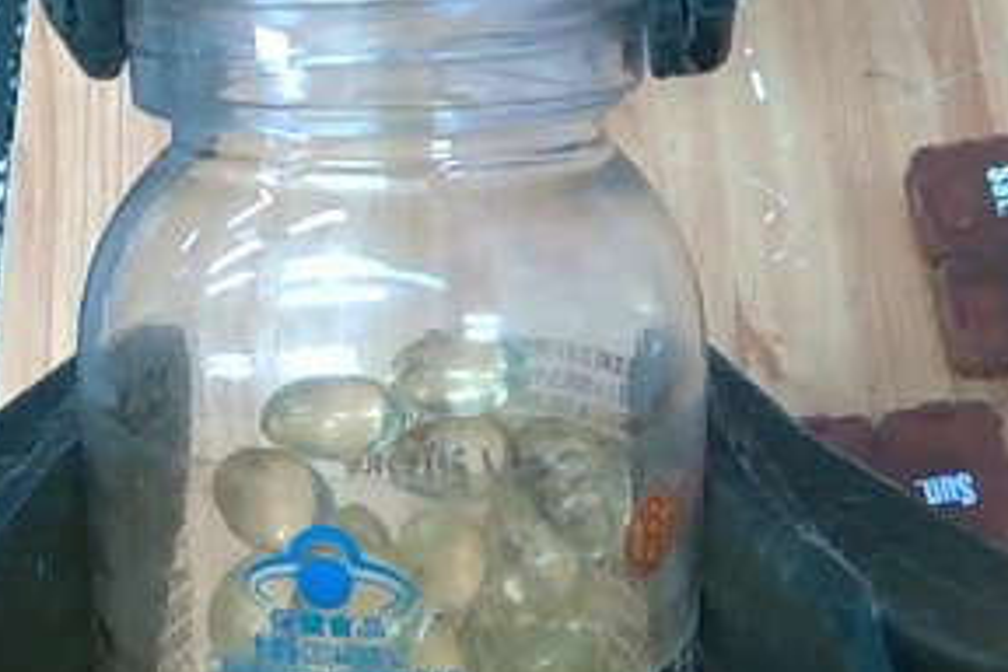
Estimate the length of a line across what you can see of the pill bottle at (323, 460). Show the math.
Real size ≈ 4.7 cm
Edge pixels: (85, 460), (705, 460)
Size in pixels = 705 - 85 = 620 px
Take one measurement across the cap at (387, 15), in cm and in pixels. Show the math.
Real size ≈ 3.6 cm
Edge pixels: (129, 20), (643, 11)
Size in pixels = sqrt((643 - 129)^2 + (20 - 11)^2) = 514 px
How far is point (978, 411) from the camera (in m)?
0.31
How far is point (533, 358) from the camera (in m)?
0.09
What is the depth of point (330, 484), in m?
0.09
